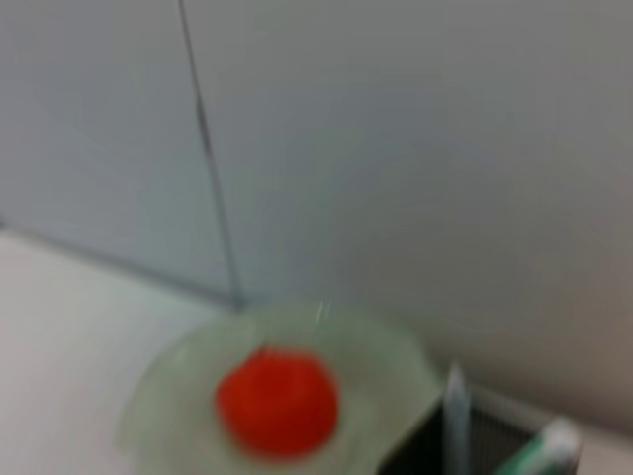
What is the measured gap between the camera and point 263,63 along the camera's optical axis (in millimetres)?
454

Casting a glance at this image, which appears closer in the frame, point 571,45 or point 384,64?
point 571,45

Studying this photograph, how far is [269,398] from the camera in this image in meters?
0.413

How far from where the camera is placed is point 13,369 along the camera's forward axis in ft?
1.762

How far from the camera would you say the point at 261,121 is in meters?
0.486

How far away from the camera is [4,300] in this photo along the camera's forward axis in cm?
63.2

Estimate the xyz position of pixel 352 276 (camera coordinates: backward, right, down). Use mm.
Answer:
(-534, 26, 34)

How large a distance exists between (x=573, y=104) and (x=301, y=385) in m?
0.248

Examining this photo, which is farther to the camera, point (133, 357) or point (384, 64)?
point (133, 357)

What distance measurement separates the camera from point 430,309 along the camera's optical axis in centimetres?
50.5

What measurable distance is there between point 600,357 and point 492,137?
0.612ft

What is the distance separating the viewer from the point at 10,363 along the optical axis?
0.544 m

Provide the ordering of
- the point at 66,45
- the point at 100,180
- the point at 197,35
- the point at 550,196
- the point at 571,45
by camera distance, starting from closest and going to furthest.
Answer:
the point at 571,45, the point at 550,196, the point at 197,35, the point at 66,45, the point at 100,180

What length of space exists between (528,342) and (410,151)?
0.585ft

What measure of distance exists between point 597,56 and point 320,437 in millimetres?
298

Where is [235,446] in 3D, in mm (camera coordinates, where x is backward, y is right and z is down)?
(-424, -61, 147)

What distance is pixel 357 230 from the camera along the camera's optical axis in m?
0.498
